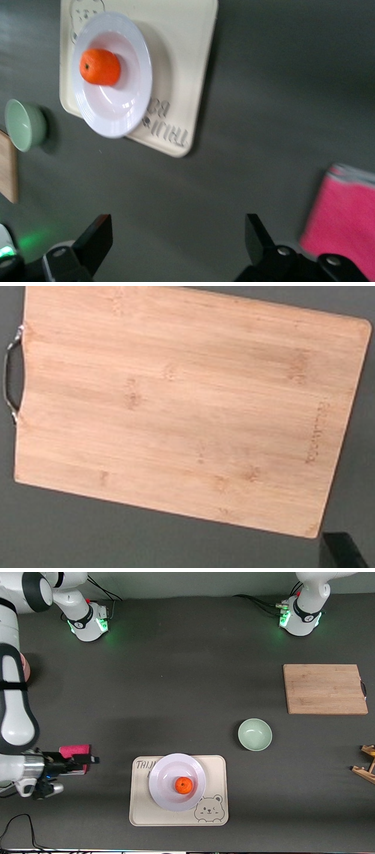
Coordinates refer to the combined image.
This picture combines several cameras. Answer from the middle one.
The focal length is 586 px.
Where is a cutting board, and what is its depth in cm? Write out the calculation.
Position in the image: (187, 419)
Edges: (25, 371), (345, 431)
Apparent span = sqrt((345 - 25)**2 + (431 - 371)**2) = 326 px
Physical span ~ 32.6 cm
Depth = focal length * physical span / apparent span = 586 * 32.6 / 326 = 58.6 cm
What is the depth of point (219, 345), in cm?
56.2
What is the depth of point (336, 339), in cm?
55.0
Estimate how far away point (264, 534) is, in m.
0.63
